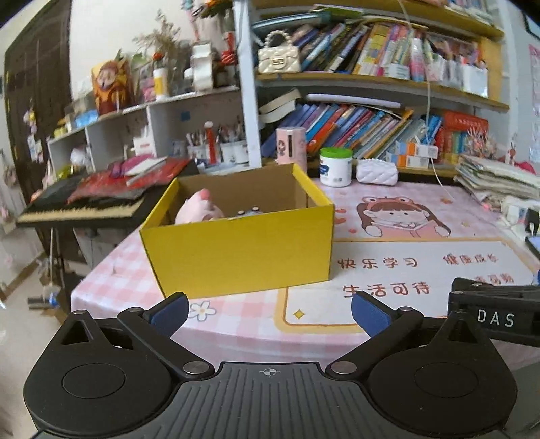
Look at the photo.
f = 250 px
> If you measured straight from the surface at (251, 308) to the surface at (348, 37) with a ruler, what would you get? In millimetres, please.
The distance is about 824 mm.
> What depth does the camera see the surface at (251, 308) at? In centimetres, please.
Looks like 32 cm.
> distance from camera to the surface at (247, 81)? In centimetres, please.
I'd estimate 66 cm.
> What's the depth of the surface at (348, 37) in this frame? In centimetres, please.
That's 60 cm.
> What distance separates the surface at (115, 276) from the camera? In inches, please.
15 in, roughly.
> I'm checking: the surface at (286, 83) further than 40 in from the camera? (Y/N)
N
